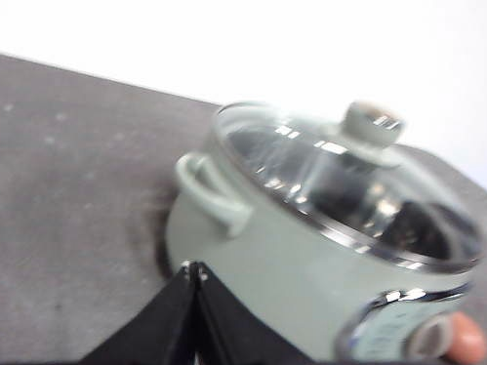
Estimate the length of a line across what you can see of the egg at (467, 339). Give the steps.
True span ≈ 4.7 cm
Edge pixels: (464, 364), (471, 319)
Apparent span = √((471 - 464)² + (364 - 319)²) = 46 px
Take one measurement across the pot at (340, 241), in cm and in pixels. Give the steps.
True span ≈ 25.7 cm
Edge pixels: (167, 230), (476, 230)
Apparent span = 476 - 167 = 309 px
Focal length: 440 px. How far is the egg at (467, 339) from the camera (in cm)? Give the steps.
Distance from the camera = focal length × true span / apparent span = 440 × 4.7 / 46 = 45.0 cm
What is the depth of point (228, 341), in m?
0.085
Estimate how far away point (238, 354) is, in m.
0.080
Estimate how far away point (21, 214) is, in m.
0.400
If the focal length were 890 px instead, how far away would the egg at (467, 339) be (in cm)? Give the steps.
Distance from the camera = focal length × true span / apparent span = 890 × 4.7 / 46 = 90.9 cm
